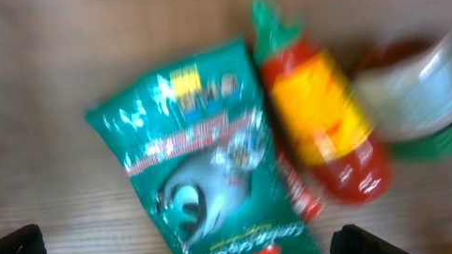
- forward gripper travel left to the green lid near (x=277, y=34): 17cm
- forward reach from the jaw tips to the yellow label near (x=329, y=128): 14cm
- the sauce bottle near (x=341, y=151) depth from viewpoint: 23cm
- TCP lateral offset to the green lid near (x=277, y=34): right: 6cm
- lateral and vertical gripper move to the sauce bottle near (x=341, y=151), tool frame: right: 11cm, down: 4cm
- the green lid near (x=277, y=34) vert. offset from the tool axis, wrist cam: up: 4cm
